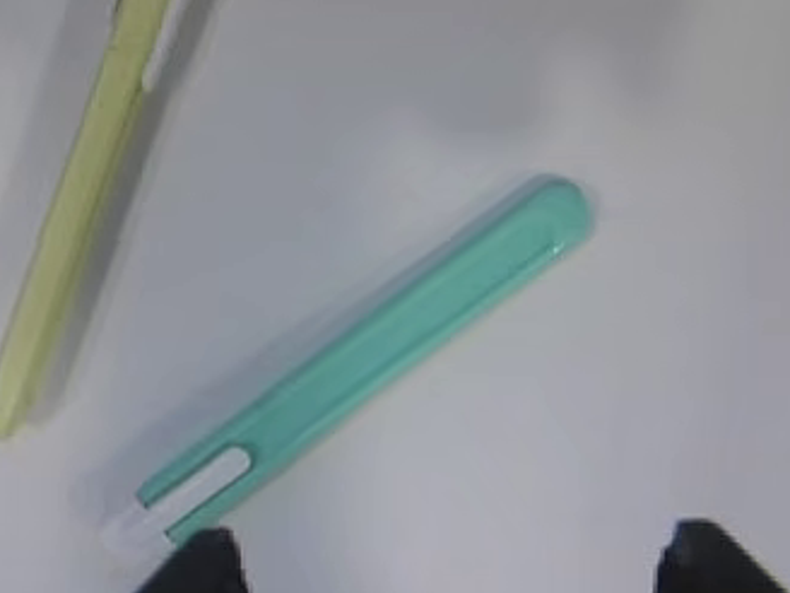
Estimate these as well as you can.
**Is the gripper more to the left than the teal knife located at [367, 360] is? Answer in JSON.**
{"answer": false}

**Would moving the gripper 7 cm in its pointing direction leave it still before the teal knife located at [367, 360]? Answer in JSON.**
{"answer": true}

